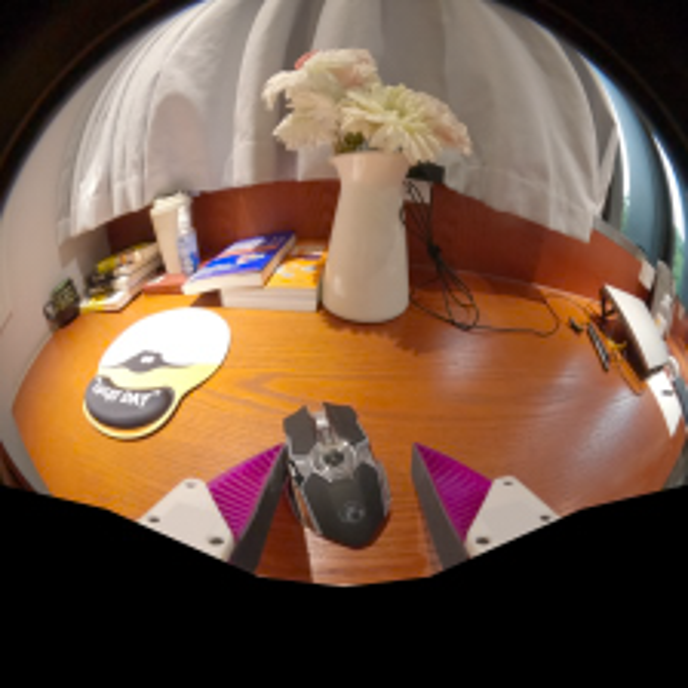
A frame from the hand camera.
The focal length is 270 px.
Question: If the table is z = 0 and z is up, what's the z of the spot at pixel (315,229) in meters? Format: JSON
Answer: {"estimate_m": 0.067}

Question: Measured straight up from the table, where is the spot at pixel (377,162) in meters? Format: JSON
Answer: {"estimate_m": 0.207}

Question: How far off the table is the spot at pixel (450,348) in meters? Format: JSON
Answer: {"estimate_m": 0.000}

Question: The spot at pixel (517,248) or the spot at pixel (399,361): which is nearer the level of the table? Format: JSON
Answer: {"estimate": "spot at pixel (399,361)"}

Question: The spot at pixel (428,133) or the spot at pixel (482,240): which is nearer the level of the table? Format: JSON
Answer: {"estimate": "spot at pixel (482,240)"}

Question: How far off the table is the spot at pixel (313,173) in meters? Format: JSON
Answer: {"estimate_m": 0.190}

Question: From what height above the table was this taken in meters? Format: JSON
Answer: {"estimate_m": 0.199}

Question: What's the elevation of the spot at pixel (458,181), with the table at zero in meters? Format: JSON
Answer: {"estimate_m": 0.198}

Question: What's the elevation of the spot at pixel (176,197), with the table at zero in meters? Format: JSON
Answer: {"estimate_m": 0.182}

